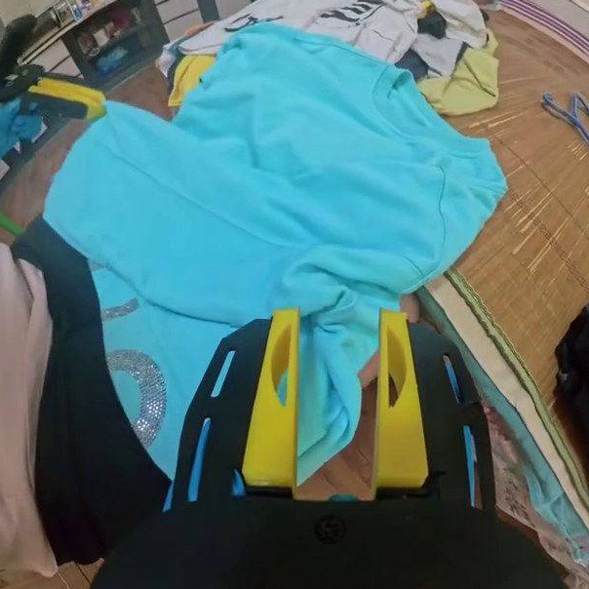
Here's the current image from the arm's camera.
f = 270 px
Is it the case that the surface at (458, 152) lies farther from the camera than the surface at (490, 287)?
Yes.
Tell me how far into the scene the surface at (458, 190) sits, measured from the camera. In centimetres, please. Reply in plain English.
Approximately 27.1 centimetres.
Between the surface at (417, 365) and the surface at (417, 75), how much farther out is the latter in centimetres? Reply in plain English.
Roughly 33.1 centimetres.
Which of the surface at (208, 444) and the surface at (566, 260) is the camera farther from? Reply in plain English.
The surface at (566, 260), I'd say.
How far off is the surface at (566, 260) from the surface at (458, 190) in centimetres? Reply in plain English.
Roughly 21.5 centimetres.
